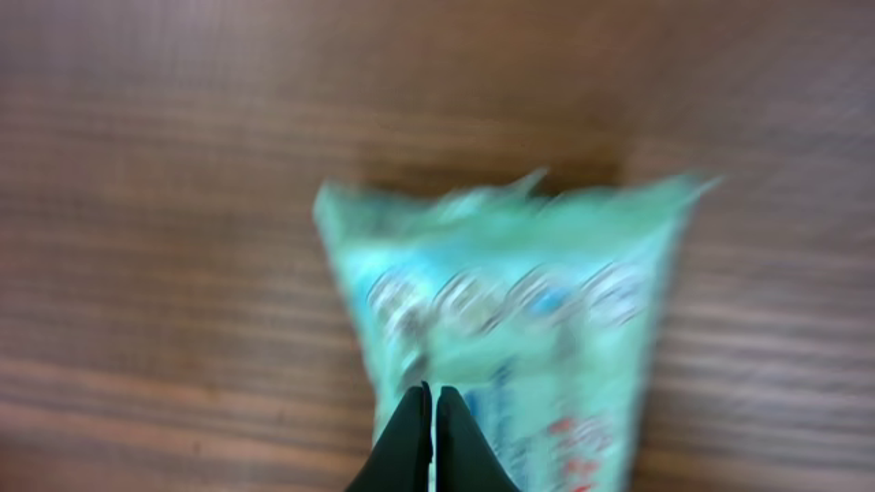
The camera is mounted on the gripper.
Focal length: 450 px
whats the distance to the shiny teal package from the gripper fingers
Use inches. Number only.
Answer: 1.3
